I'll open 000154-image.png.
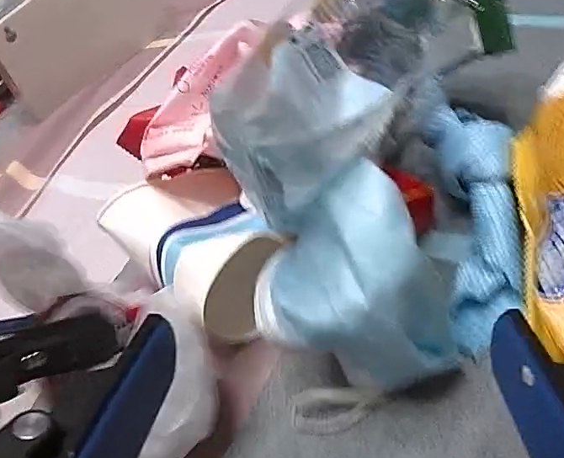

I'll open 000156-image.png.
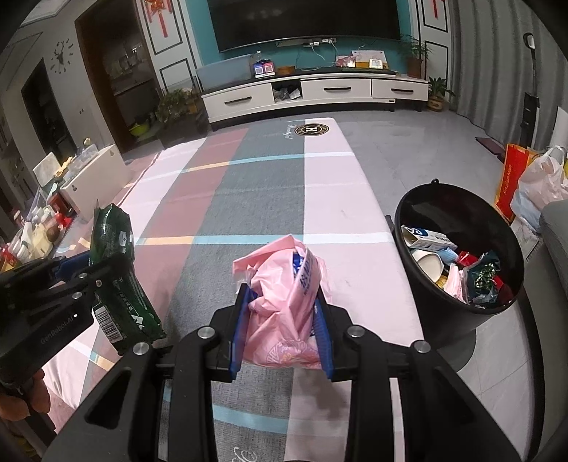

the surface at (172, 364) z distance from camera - 0.060 m
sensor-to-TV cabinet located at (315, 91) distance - 1.590 m
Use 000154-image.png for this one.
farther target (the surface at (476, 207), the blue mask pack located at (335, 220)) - The surface at (476, 207)
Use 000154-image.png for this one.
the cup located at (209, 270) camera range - 0.201 m
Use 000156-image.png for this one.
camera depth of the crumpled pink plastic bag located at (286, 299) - 0.091 m
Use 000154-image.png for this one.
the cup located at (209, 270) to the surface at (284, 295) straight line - 0.044 m
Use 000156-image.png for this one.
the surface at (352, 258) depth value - 0.243 m
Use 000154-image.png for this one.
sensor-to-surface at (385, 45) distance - 0.163 m
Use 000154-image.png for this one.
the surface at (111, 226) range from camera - 0.245 m
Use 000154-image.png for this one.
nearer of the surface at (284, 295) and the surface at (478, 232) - The surface at (284, 295)
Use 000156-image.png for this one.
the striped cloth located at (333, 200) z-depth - 0.314 m
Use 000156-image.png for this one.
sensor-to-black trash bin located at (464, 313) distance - 0.165 m
